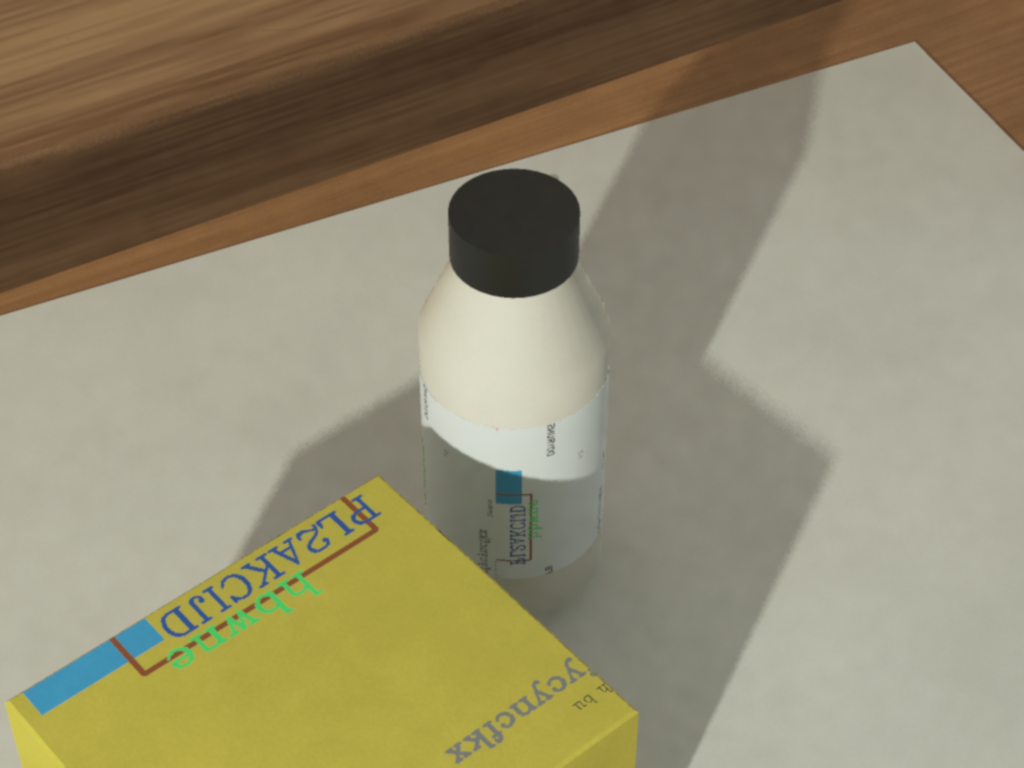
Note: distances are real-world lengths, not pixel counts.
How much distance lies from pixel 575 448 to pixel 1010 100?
263 mm

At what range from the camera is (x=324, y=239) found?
26.21 inches

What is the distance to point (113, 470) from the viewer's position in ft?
1.97

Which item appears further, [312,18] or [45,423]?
[312,18]

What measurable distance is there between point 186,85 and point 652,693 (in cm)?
53.4

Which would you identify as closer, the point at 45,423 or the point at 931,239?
the point at 45,423

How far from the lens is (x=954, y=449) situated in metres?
0.60

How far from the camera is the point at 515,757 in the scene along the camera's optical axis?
445 mm

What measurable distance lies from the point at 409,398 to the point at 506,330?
4.84 inches

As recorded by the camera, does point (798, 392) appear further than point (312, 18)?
No

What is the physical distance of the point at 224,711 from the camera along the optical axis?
453 mm

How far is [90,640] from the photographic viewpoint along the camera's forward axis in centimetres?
55.8

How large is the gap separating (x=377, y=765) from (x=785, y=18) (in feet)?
2.61

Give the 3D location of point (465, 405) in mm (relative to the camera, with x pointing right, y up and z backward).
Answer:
(-11, -5, -512)

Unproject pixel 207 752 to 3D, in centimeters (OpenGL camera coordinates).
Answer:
(-6.2, -7.5, -44.6)

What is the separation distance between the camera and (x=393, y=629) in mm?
468

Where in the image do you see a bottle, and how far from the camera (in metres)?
(516, 389), 0.505 metres

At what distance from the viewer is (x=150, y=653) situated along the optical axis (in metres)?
0.46
